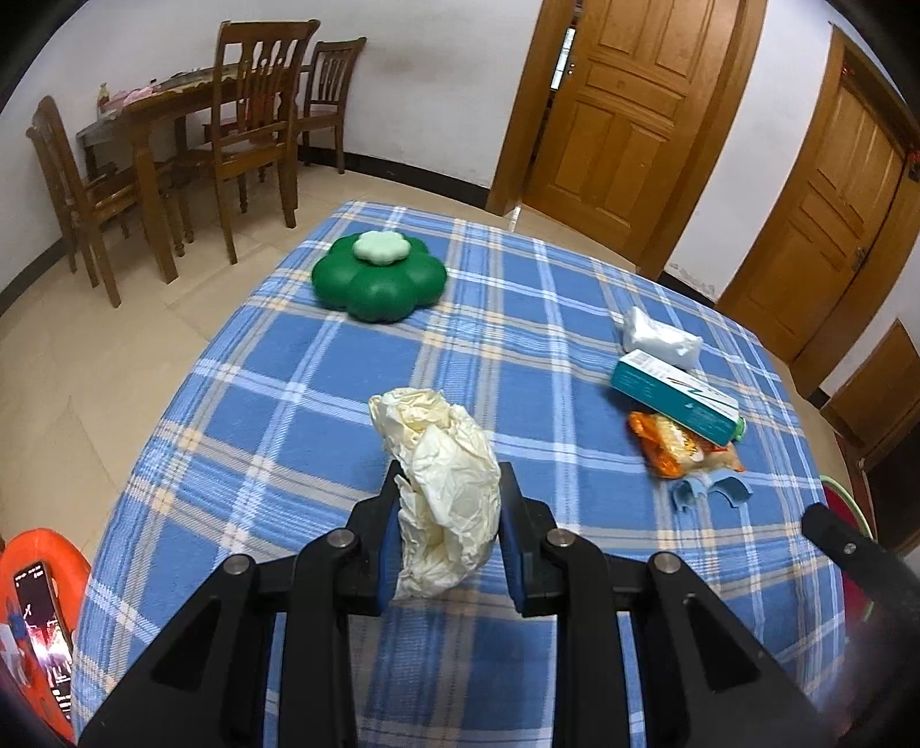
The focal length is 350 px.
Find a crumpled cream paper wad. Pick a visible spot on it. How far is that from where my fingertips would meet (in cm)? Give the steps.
Where the fingertips would meet: at (455, 472), depth ≈ 13.1 cm
Crumpled cream paper wad: at (443, 489), depth ≈ 9.2 cm
Forward = object depth − fingertip depth = 9.2 − 13.1 = -3.9 cm
Right of the fingertips ≈ -0.3 cm
Down from the fingertips ≈ -0.5 cm
Total distance = √(forward² + right² + down²) = √((-3.9)² + (-0.3)² + (-0.5)²) = 3.9 cm
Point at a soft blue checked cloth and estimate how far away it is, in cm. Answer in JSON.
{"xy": [517, 300], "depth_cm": 27.5}
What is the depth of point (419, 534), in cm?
9.2
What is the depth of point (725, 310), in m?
1.45
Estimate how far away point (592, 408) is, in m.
0.21
